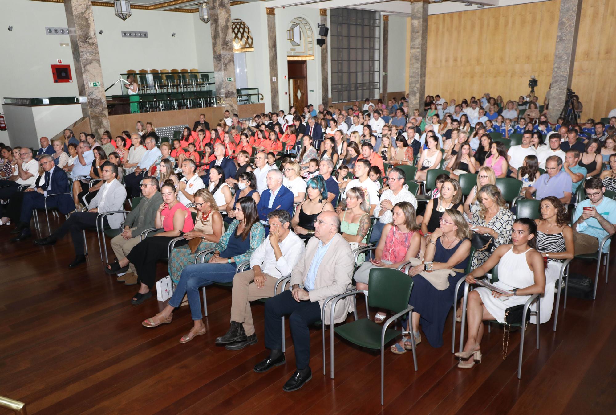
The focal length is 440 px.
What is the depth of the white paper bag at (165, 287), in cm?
432.8
